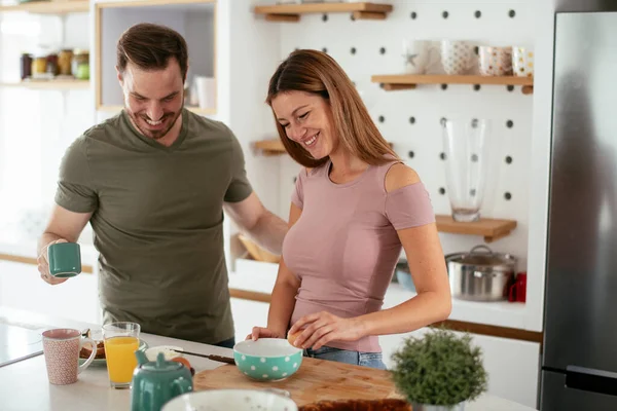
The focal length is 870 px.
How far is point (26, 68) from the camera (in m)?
4.383
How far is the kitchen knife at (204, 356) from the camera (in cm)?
192.3
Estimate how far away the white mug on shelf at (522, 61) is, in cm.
307.8
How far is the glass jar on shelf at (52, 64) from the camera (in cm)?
430.9
